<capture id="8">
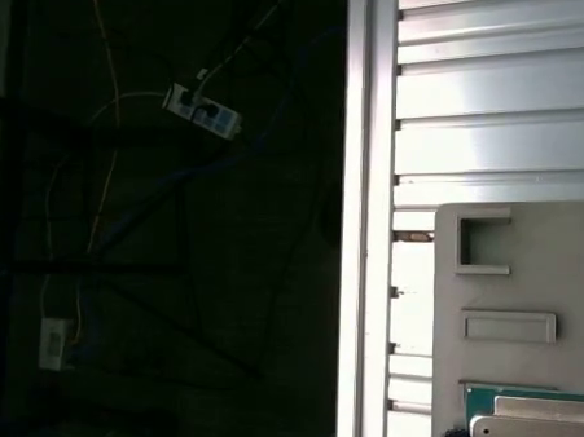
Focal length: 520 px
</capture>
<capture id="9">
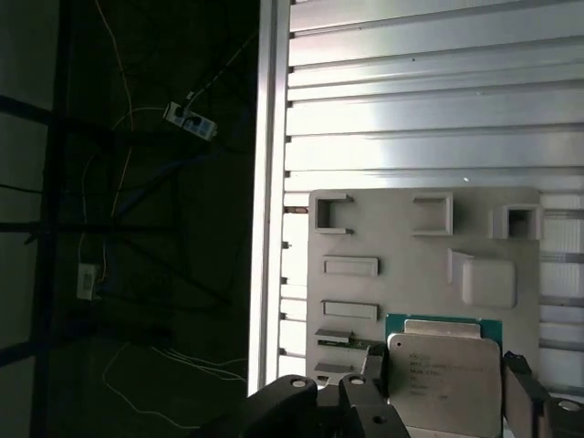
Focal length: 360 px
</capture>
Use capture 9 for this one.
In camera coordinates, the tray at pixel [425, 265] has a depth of 1.1 feet.
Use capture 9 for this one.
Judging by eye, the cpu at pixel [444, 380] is 0.5 feet from the camera.
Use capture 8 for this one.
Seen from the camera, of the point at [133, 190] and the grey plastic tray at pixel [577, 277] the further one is the point at [133, 190].
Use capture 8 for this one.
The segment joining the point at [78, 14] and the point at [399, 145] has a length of 4.5 feet.
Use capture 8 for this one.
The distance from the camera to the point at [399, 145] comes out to 1.2 feet.
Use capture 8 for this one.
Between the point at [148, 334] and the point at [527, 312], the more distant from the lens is the point at [148, 334].
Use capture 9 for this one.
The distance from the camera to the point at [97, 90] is 4.7 feet.
